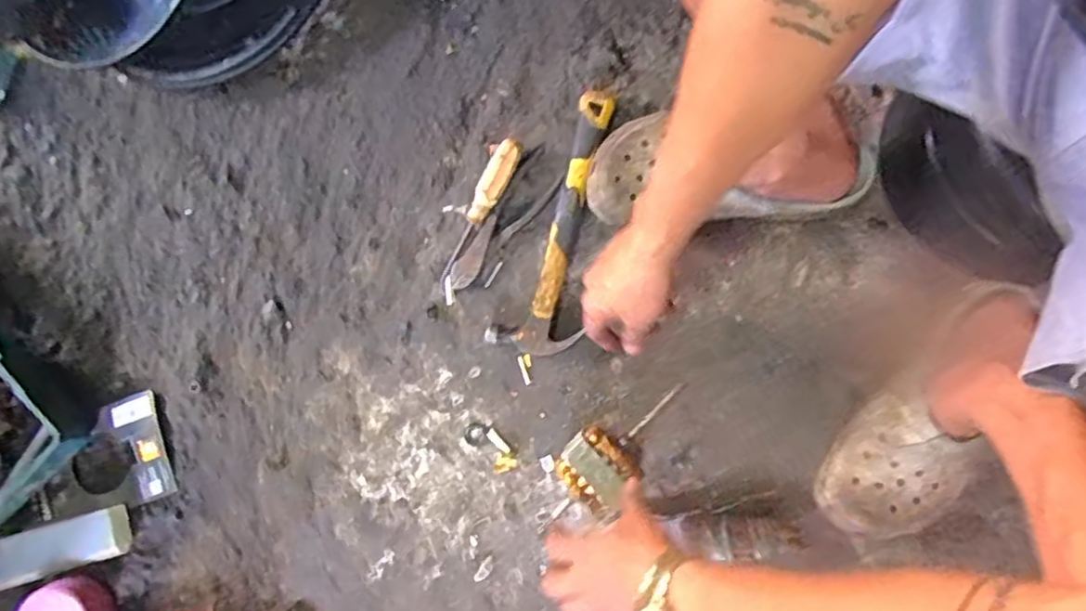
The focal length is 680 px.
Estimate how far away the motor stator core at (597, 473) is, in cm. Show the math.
Edges: (557, 455), (620, 510)
Actual size parallel to the image plane ≈ 8.0 cm
Apparent size = √((620 - 557)² + (510 - 455)²) = 84 px
Distance from the camera = focal length × actual size / apparent size = 680 × 8.0 / 84 = 64.8 cm
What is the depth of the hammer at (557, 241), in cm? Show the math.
Edges: (617, 98), (516, 347)
Actual size parallel to the image plane ≈ 28.5 cm
Apparent size = √((617 - 516)² + (347 - 98)²) = 269 px
Distance from the camera = focal length × actual size / apparent size = 680 × 28.5 / 269 = 72.0 cm
